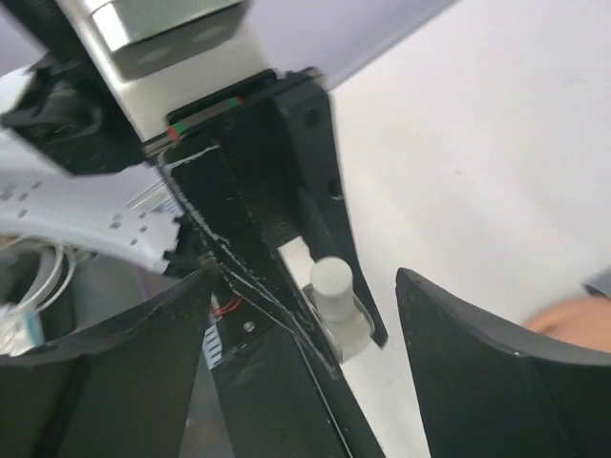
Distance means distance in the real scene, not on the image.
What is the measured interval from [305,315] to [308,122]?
82 mm

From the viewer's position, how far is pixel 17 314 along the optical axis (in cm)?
63.0

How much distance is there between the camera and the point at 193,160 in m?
0.128

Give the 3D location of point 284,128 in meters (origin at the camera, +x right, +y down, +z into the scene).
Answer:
(-0.008, -0.041, 0.144)

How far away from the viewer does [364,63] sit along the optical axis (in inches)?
27.72

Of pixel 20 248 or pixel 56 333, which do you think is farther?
pixel 20 248

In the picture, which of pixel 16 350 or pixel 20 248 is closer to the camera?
pixel 16 350

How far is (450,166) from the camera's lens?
517 millimetres

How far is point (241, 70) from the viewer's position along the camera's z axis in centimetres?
14.5

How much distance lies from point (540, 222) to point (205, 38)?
0.442 meters

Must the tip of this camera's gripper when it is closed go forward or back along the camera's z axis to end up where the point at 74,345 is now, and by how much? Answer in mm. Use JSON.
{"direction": "back", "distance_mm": 74}

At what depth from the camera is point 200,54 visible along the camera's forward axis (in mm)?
135

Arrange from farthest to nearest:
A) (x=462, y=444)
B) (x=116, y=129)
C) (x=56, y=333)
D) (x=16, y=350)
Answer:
(x=56, y=333)
(x=16, y=350)
(x=116, y=129)
(x=462, y=444)

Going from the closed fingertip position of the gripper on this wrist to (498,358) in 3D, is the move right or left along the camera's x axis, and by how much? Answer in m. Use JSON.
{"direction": "right", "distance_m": 0.039}

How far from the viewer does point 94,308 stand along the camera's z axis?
26.20 inches

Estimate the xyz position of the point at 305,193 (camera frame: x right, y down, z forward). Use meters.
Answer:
(-0.001, -0.018, 0.162)

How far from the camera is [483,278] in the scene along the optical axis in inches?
17.05

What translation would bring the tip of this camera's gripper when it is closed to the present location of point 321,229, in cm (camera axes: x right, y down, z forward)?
(0.8, -1.9, 1.6)

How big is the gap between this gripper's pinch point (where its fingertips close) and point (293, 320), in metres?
0.030

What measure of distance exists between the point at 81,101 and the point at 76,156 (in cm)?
3.9

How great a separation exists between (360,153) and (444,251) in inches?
8.49

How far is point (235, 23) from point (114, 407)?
118 mm

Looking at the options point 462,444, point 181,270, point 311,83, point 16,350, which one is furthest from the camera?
point 16,350

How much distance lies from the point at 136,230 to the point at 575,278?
48.3cm

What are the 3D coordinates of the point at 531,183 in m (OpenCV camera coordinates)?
(0.279, -0.062, 0.460)

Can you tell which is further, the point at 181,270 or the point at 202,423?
the point at 202,423

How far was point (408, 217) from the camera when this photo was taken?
0.508m
